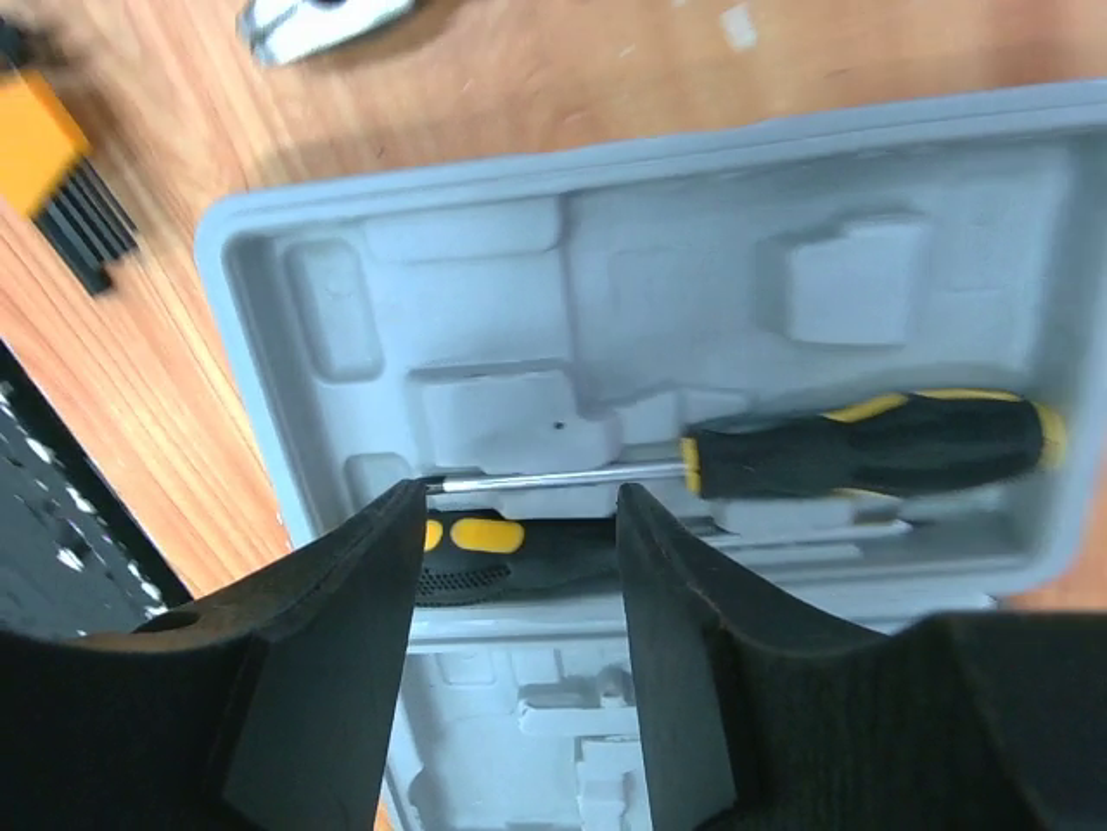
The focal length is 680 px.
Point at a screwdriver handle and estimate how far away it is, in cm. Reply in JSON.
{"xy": [936, 440], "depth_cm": 15.2}
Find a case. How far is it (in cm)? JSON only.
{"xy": [512, 312], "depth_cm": 16.5}
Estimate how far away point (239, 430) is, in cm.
19.7
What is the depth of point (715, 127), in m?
0.15
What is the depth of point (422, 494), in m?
0.15
